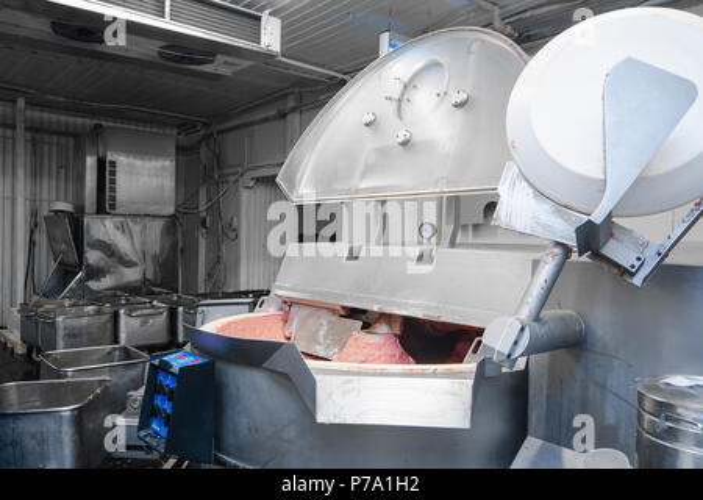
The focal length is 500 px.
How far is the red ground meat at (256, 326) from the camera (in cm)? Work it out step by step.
Endpoints: (217, 327), (285, 326)
Physical span ≈ 28.7 cm
Apparent span = √((285 − 217)² + (327 − 326)²) = 68 px
Depth = focal length × physical span / apparent span = 500 × 28.7 / 68 = 211.0 cm
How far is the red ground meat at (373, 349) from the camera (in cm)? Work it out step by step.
Endpoints: (334, 358), (414, 363)
Physical span ≈ 26.7 cm
Apparent span = √((414 − 334)² + (363 − 358)²) = 80 px
Depth = focal length × physical span / apparent span = 500 × 26.7 / 80 = 166.9 cm
